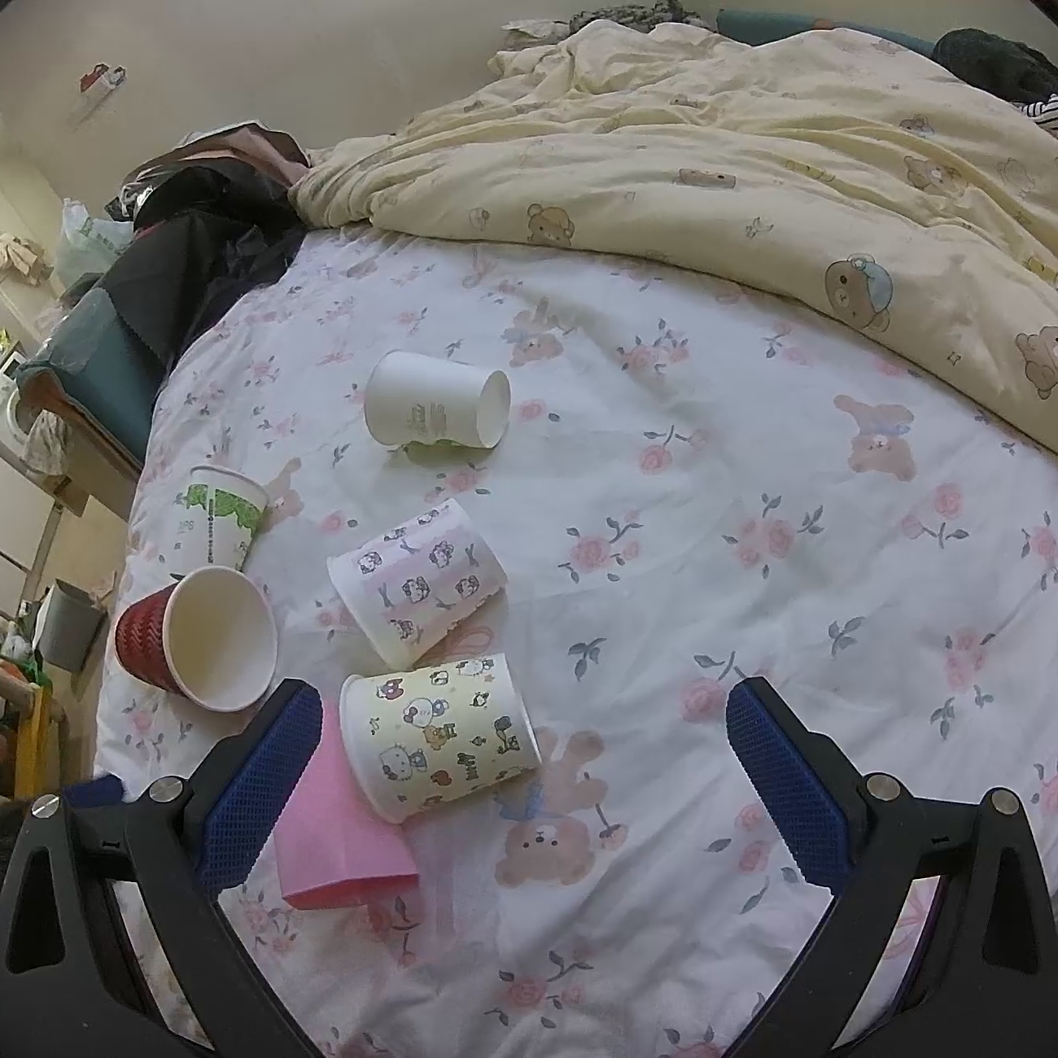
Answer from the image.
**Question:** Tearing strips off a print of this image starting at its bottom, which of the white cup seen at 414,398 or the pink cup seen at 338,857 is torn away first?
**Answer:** the pink cup

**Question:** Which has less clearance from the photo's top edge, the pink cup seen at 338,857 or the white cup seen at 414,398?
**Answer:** the white cup

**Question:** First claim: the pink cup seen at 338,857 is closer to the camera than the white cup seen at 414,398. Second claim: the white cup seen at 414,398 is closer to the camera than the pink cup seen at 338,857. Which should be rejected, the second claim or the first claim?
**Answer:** the second claim

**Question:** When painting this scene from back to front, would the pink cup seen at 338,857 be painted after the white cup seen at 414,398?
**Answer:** yes

